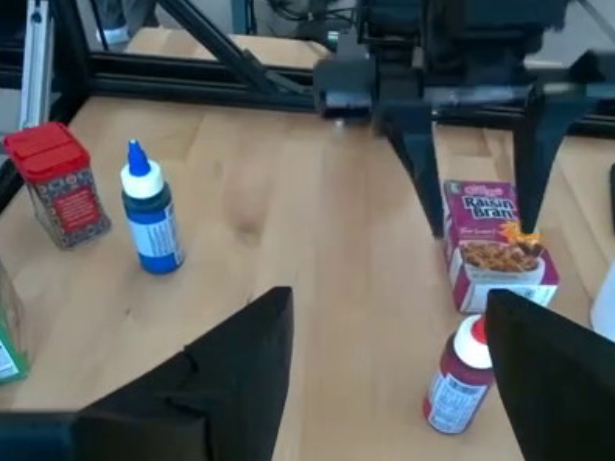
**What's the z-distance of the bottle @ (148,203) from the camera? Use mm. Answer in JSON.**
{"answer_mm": 361}

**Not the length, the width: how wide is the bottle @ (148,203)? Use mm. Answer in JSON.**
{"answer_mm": 31}

